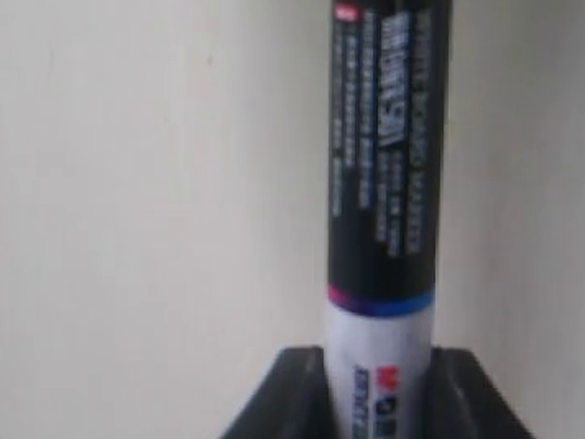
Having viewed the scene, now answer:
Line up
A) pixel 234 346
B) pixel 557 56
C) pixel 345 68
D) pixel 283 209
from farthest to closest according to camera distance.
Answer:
pixel 234 346 → pixel 283 209 → pixel 557 56 → pixel 345 68

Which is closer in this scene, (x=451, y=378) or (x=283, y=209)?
(x=451, y=378)

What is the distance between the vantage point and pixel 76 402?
26.7 cm

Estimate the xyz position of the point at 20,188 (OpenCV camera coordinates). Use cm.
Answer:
(-8.4, -1.0, 26.2)

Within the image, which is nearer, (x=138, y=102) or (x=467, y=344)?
(x=467, y=344)

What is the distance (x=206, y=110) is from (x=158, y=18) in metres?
0.025

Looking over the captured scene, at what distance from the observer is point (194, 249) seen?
7.78 inches

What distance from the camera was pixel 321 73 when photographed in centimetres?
15.2

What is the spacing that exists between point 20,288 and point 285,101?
154 mm

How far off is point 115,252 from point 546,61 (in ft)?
0.472

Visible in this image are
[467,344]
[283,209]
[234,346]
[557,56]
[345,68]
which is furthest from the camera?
[234,346]

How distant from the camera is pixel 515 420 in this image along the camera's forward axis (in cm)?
9.3

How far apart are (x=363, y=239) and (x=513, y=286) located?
0.043m

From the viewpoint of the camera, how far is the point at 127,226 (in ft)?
0.720

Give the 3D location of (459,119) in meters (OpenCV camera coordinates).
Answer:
(0.027, -0.016, 0.130)

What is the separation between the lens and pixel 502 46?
0.396 ft

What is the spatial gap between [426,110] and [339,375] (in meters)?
0.037

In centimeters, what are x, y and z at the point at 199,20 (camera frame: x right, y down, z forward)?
(-2.0, -4.3, 17.6)

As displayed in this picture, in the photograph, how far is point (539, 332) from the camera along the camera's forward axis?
0.418 feet

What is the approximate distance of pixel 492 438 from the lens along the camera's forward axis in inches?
3.50

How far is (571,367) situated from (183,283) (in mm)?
107

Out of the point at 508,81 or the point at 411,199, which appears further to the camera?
the point at 508,81

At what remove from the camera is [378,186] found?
0.310ft
